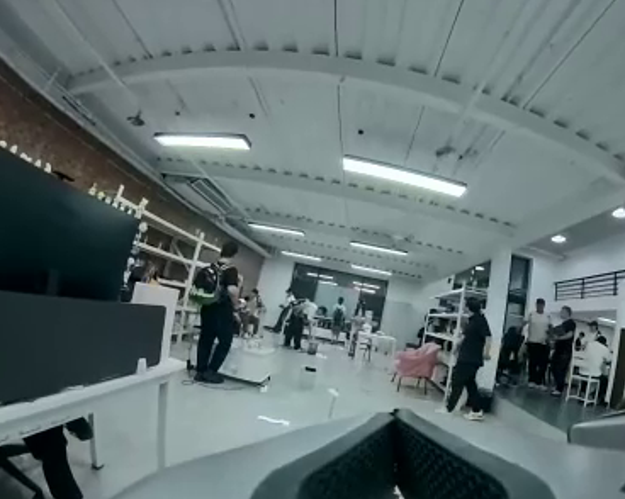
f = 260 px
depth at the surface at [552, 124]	1.35 m.
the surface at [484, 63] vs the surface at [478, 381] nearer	The surface at [484, 63].
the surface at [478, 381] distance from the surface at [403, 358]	1.27 m.
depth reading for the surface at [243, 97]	2.49 m.
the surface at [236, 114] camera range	2.78 m.
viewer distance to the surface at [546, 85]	1.17 m.
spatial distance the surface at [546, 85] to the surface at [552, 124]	0.37 m.
